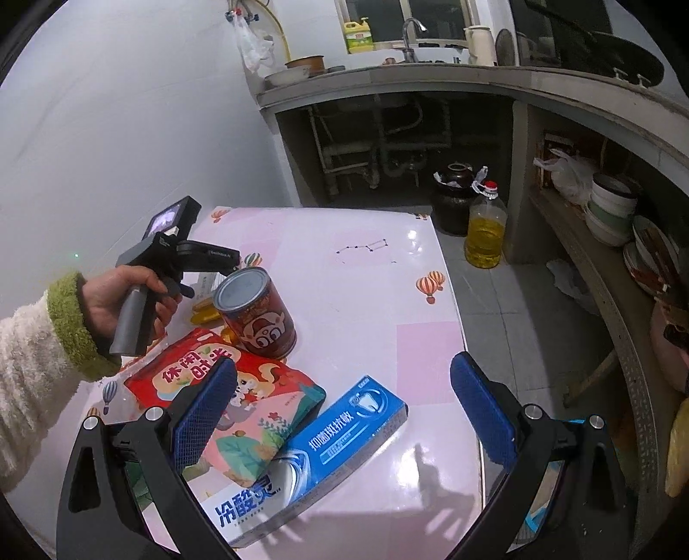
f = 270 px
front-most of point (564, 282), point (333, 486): point (333, 486)
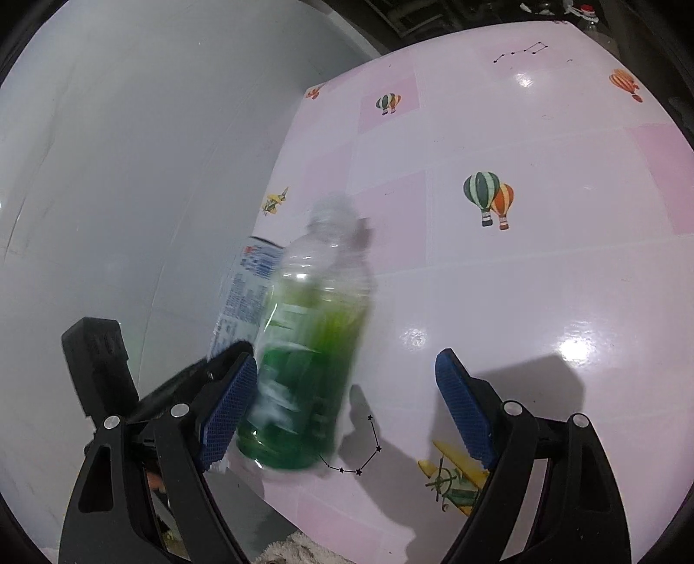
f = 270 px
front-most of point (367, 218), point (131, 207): point (367, 218)
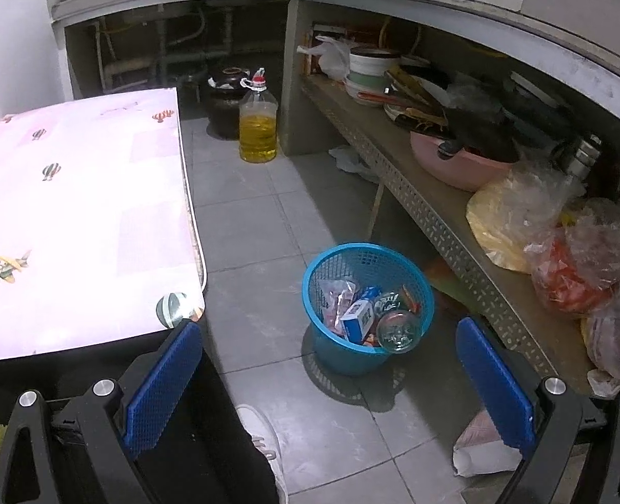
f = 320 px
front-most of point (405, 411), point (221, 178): point (405, 411)
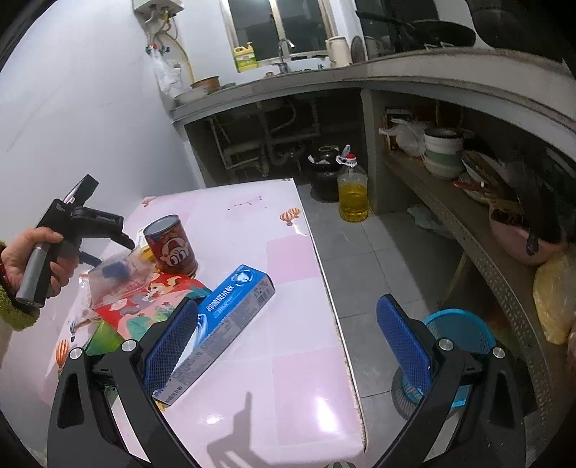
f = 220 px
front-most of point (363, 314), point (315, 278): point (315, 278)
